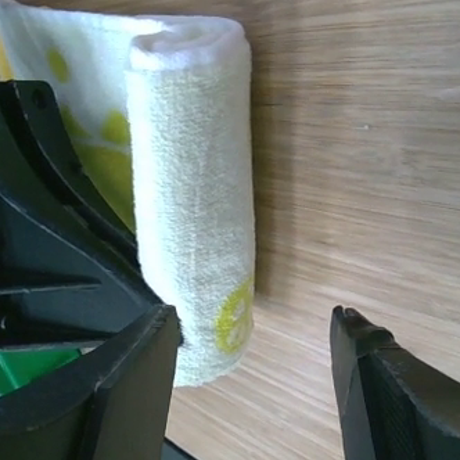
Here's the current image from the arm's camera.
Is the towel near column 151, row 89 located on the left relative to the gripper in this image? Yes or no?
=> Yes.
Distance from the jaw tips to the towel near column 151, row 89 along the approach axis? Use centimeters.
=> It's 5.3 centimeters.
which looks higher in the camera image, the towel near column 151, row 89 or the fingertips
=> The towel near column 151, row 89 is higher in the camera image.
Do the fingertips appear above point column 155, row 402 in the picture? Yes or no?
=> Yes.
